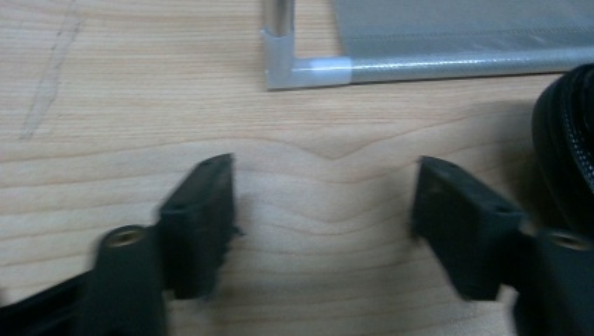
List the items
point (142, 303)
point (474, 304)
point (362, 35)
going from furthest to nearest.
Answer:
1. point (362, 35)
2. point (474, 304)
3. point (142, 303)

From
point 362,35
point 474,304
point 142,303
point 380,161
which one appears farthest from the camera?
point 362,35

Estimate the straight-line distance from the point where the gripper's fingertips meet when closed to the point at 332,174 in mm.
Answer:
5

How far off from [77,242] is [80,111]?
0.184ft

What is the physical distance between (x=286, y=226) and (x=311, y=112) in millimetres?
49

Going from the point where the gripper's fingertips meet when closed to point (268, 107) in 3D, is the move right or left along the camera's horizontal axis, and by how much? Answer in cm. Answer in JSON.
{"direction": "left", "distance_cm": 2.2}

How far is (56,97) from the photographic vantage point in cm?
12.7

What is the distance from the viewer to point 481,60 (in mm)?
132

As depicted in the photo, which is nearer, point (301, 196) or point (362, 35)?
point (301, 196)

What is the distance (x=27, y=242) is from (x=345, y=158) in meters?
0.113

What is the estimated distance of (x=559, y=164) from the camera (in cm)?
8.0

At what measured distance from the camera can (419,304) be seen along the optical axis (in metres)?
0.094

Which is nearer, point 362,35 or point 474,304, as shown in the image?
point 474,304

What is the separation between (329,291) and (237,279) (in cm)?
3.0

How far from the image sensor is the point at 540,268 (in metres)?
0.055

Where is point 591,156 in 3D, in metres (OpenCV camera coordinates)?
(0.075, -0.003, 0.076)

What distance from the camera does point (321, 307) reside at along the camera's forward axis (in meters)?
0.093

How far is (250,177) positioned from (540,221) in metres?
0.098

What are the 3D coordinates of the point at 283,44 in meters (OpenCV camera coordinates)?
(-0.005, -0.050, 0.121)

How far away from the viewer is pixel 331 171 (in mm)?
114

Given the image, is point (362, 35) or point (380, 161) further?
point (362, 35)

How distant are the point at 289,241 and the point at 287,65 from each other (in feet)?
0.229

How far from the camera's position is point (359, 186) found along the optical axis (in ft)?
0.364

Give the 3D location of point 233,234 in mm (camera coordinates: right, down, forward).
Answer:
(-21, 22, 101)

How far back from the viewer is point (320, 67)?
0.125 meters

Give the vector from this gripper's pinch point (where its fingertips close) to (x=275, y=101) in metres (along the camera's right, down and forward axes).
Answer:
(-0.019, -0.035, 0.016)

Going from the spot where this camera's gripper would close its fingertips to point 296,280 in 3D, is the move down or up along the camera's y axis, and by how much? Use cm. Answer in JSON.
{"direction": "down", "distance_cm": 2.9}
